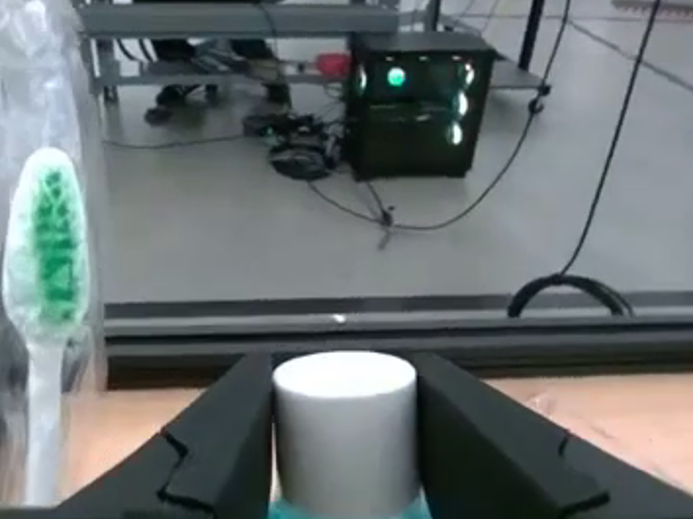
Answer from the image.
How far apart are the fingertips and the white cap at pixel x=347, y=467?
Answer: 20 mm
